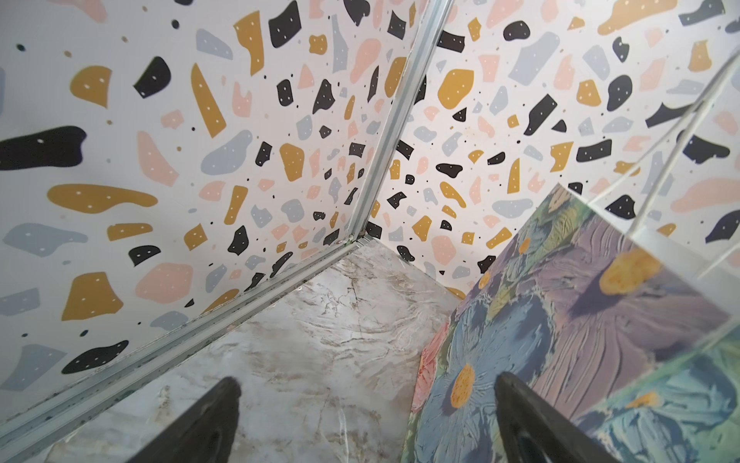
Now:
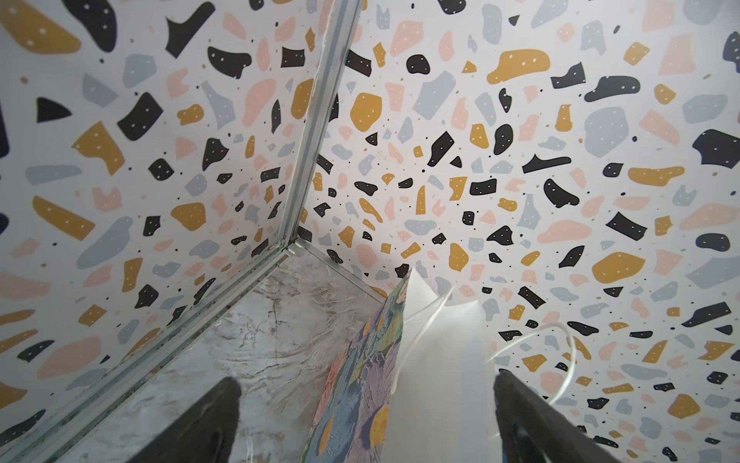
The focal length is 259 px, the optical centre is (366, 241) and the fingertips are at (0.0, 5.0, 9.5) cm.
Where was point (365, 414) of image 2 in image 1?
[565, 299]
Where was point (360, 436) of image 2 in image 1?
[568, 322]
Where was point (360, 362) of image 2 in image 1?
[502, 293]
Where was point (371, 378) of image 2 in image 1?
[551, 273]
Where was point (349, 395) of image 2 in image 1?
[502, 321]
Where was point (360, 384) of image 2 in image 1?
[523, 297]
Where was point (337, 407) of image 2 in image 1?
[474, 350]
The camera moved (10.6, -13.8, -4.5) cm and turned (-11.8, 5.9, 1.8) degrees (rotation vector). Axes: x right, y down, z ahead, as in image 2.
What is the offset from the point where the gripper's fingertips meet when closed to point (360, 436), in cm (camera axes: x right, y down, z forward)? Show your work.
In image 1: (568, 322)
Lens distortion: small
Without the rotation = (568, 322) rotated by (11.8, -5.9, -1.8) degrees = (523, 257)
Shift in y = 257 − 436 = -179 px
Pixels from centre = 257 − 241 = 16 px
Depth = (focal length × move down − pixels from centre × move ahead) ÷ shift = (259 × (-13.8) − 16 × (-4.5)) ÷ (-179) = (-3574.2 − (-72)) ÷ (-179) = -3502.2 ÷ (-179) = 19.6 cm
Right of the camera ≈ -0.4 cm
Down from the camera ≈ 13.8 cm
Offset = (right, down, depth) − fingertips = (-0.4, 13.8, 19.6) − (0.0, 5.0, 9.5) = (-0.4, 8.8, 10.1) cm
Is that point where the fingertips would close? no
